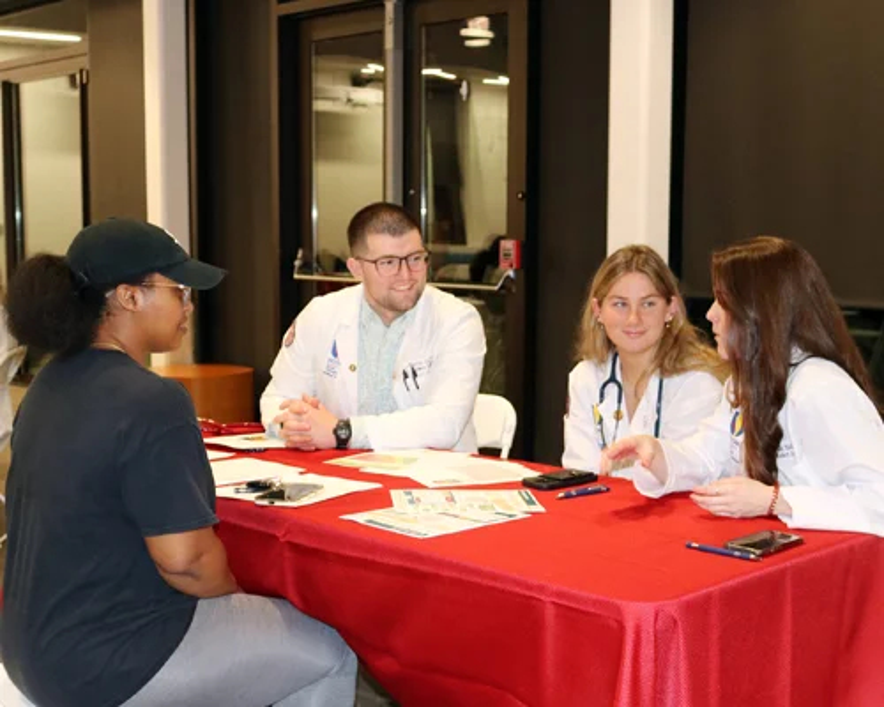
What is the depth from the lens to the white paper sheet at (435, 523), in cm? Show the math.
Opposite edges: (344, 515), (503, 523)
Actual span parallel to the image plane ≈ 30.3 cm
Span in the image = sqrt((503 - 344)^2 + (523 - 515)^2) = 159 px
Focal length ≈ 1170 px
Depth = focal length * actual span / span in the image = 1170 * 30.3 / 159 = 223.0 cm
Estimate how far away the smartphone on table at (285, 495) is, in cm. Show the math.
Opposite edges: (257, 497), (321, 489)
Actual span parallel to the image plane ≈ 13.6 cm
Span in the image = sqrt((321 - 257)^2 + (497 - 489)^2) = 64 px
Depth = focal length * actual span / span in the image = 1170 * 13.6 / 64 = 248.6 cm
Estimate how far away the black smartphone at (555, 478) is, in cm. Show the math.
Opposite edges: (522, 485), (594, 473)
Actual span parallel to the image plane ≈ 16.0 cm
Span in the image = sqrt((594 - 522)^2 + (485 - 473)^2) = 73 px
Depth = focal length * actual span / span in the image = 1170 * 16.0 / 73 = 256.4 cm
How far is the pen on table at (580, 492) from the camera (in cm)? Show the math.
Opposite edges: (557, 495), (609, 487)
Actual span parallel to the image plane ≈ 11.3 cm
Span in the image = sqrt((609 - 557)^2 + (495 - 487)^2) = 53 px
Depth = focal length * actual span / span in the image = 1170 * 11.3 / 53 = 249.5 cm
